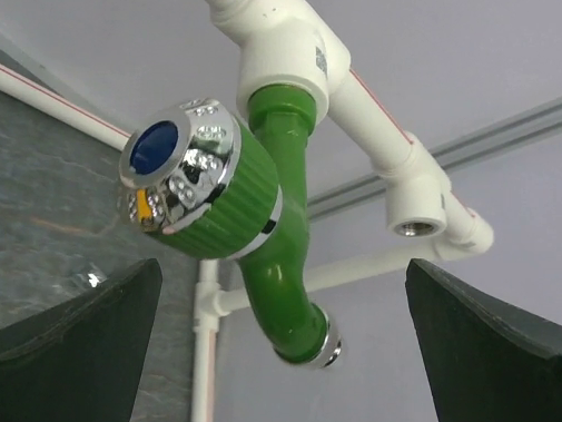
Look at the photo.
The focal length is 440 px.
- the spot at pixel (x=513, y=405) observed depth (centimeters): 8
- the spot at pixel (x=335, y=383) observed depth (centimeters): 52
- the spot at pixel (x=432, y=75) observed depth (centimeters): 51
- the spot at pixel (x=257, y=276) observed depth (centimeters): 13
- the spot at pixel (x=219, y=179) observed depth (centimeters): 10
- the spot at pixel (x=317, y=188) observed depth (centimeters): 69
